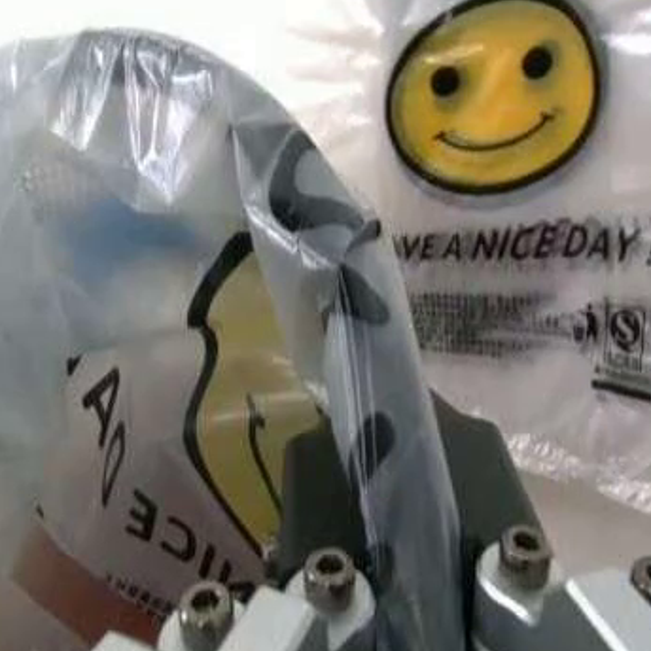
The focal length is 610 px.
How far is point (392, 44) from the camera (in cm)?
42.0
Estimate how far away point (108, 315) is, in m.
0.146
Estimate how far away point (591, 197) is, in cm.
37.2
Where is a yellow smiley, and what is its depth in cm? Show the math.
Position in the image: (494, 91)
Edges: (394, 144), (594, 44)
Size in pixels = sqrt((594 - 394)**2 + (144 - 44)**2) = 224 px
Actual size ~ 13.5 cm
Depth = focal length * actual size / size in pixels = 610 * 13.5 / 224 = 36.8 cm
